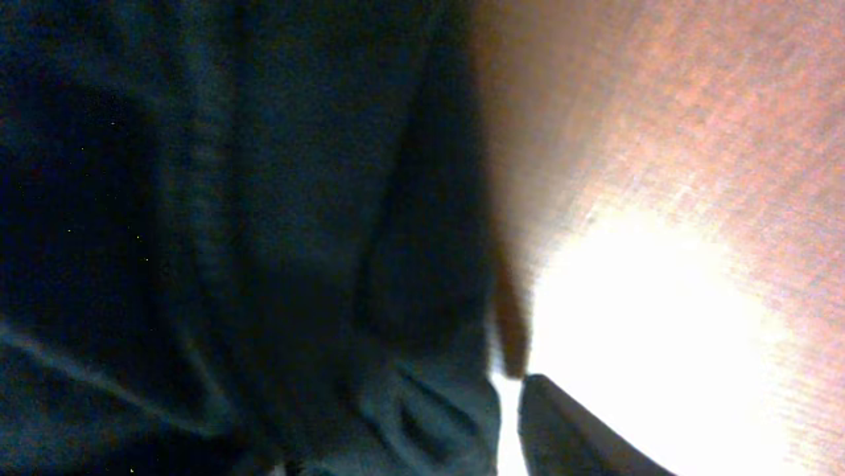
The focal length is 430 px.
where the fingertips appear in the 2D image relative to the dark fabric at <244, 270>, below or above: Below.
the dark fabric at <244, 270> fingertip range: 46 mm.
